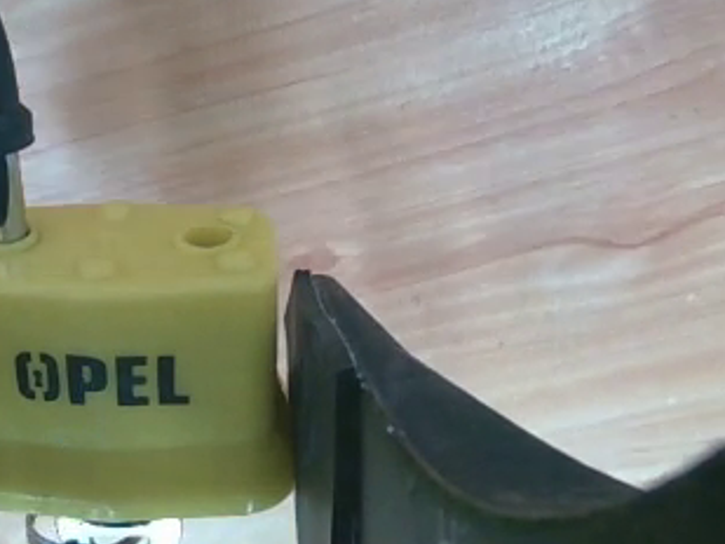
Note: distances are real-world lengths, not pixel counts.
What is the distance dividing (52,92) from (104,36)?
15mm

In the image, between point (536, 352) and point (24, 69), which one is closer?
point (24, 69)

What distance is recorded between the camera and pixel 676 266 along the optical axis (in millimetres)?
208

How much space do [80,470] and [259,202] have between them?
0.078 meters

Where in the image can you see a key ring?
(102, 540)

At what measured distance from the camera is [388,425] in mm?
89

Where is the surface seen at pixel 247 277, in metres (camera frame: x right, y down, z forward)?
(-0.014, 0.001, 0.122)

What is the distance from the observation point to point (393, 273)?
203 millimetres

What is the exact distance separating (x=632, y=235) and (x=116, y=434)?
0.377ft

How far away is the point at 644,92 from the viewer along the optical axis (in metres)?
0.191

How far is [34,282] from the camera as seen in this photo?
11.7cm

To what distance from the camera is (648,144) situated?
195mm

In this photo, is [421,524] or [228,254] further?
[228,254]

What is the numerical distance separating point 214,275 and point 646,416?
0.130 meters

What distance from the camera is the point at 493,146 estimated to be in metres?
0.192

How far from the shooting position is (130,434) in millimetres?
127

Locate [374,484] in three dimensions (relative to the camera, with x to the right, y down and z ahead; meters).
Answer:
(0.000, 0.018, 0.089)

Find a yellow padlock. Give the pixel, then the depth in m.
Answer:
(113, 366), 0.122 m

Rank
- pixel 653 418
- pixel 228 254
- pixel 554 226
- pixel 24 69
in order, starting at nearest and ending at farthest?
pixel 228 254, pixel 24 69, pixel 554 226, pixel 653 418
